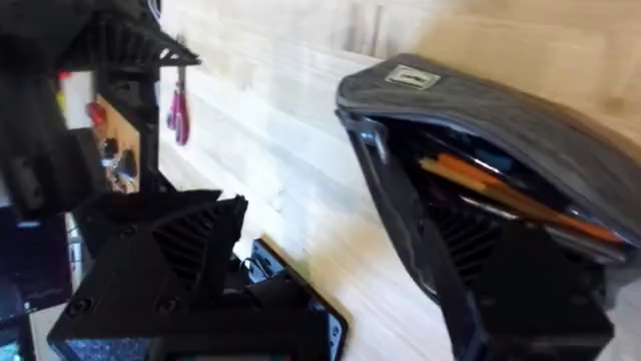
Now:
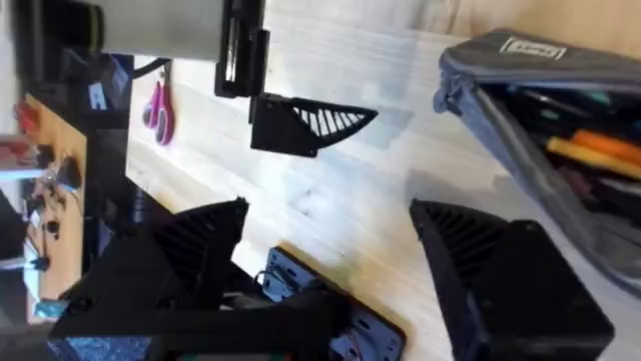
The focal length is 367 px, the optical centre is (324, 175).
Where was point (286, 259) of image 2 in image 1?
[265, 250]
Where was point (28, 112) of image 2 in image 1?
[97, 110]
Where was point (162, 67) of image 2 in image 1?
[177, 77]
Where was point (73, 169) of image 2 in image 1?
[130, 160]
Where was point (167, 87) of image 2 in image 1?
[182, 95]
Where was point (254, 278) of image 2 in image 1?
[242, 262]
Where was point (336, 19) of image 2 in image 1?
[294, 40]
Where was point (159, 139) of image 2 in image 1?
[178, 140]
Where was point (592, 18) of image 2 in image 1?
[477, 46]
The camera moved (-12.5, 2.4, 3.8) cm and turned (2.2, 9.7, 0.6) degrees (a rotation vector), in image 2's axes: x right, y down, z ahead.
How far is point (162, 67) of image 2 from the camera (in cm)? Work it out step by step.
Same point in image 1: (177, 77)
Lens distortion: small
With the camera's turn undone = (177, 77) rotated by (-2.2, -9.7, -0.6) degrees = (100, 86)
Parallax in x = 100 − 162 = -62 px
Pixels from centre = 100 − 324 = -224 px
Depth = (focal length × move right − pixels from centre × move ahead) / parallax = (367 × (-12.5) − (-224) × 3.8) / (-62) = (-4587.5 − (-851.2)) / (-62) = -3736.3 / (-62) = 60.3 cm
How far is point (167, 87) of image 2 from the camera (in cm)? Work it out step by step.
Same point in image 1: (182, 95)
Lens distortion: small
With the camera's turn undone = (182, 95) rotated by (-2.2, -9.7, -0.6) degrees = (105, 105)
Parallax in x = 105 − 167 = -62 px
Pixels from centre = 105 − 324 = -219 px
Depth = (focal length × move right − pixels from centre × move ahead) / parallax = (367 × (-12.5) − (-219) × 3.8) / (-62) = (-4587.5 − (-832.2)) / (-62) = -3755.3 / (-62) = 60.6 cm
